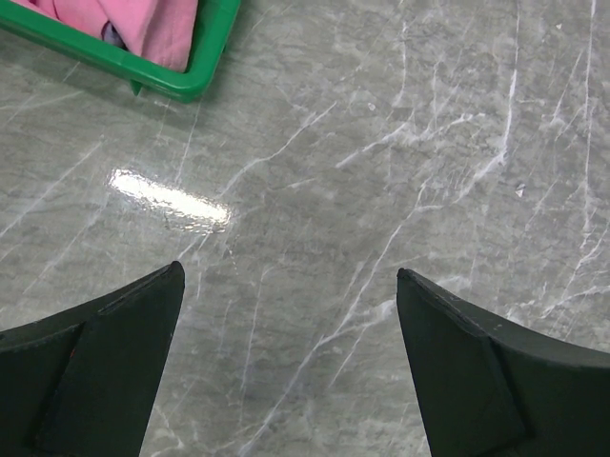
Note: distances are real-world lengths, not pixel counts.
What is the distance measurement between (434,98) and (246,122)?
0.182 m

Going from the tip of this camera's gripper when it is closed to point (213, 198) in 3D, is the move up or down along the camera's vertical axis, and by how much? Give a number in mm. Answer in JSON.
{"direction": "up", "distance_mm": 43}

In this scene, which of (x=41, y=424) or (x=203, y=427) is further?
(x=203, y=427)

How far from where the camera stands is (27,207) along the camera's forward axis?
25.9 cm

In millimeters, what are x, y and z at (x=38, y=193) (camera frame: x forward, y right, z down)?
(261, -188, -26)

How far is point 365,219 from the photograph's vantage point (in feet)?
1.072

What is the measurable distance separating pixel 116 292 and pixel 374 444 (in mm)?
287

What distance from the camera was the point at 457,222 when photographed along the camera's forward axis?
1.154 feet

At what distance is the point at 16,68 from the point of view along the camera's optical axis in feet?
0.860

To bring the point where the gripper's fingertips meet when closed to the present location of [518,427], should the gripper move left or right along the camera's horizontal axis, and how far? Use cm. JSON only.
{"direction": "right", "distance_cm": 4.4}

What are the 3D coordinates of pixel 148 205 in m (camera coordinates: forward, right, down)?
(0.280, -0.117, -0.019)

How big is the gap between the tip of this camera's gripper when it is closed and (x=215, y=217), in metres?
0.159

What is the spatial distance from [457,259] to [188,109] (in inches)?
10.71

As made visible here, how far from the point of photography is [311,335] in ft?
1.009

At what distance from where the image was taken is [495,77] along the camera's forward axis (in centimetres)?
37.4

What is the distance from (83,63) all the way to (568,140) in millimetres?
464

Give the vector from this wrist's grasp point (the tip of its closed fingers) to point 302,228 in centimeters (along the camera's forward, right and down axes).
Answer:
(16.2, 0.5, -1.9)

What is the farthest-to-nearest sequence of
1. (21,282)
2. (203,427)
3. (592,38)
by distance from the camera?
(592,38), (203,427), (21,282)

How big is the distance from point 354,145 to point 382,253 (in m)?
0.099

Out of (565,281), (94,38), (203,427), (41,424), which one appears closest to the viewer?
(41,424)

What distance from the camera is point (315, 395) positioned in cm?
30.5

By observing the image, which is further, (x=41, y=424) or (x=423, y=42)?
(x=423, y=42)

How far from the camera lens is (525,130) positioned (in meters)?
0.380

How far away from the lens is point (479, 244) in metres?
0.357

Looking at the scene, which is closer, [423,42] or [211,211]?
[211,211]

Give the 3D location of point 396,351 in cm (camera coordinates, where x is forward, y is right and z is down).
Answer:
(32.7, 8.2, 10.6)

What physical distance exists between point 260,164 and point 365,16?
17.2 cm
